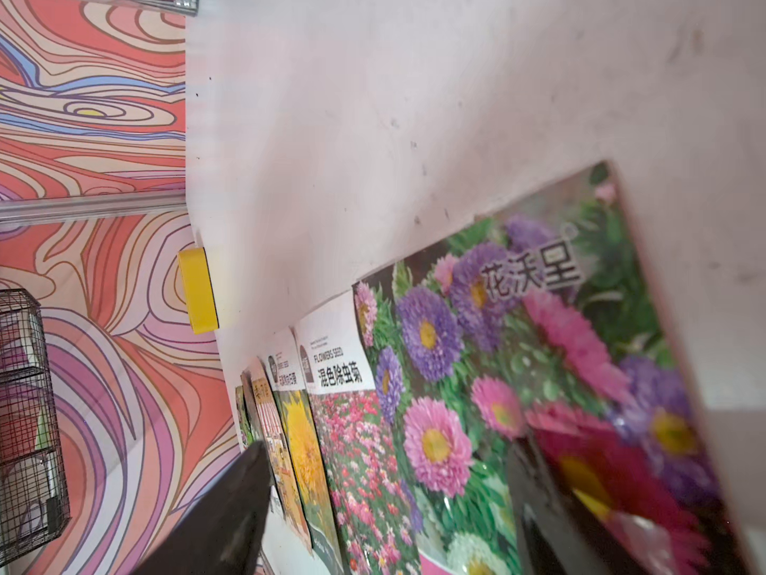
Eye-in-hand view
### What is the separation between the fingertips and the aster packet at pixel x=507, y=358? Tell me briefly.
3.9 centimetres, roughly.

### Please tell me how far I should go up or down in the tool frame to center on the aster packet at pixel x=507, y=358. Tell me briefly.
The gripper should go 2.2 centimetres up.

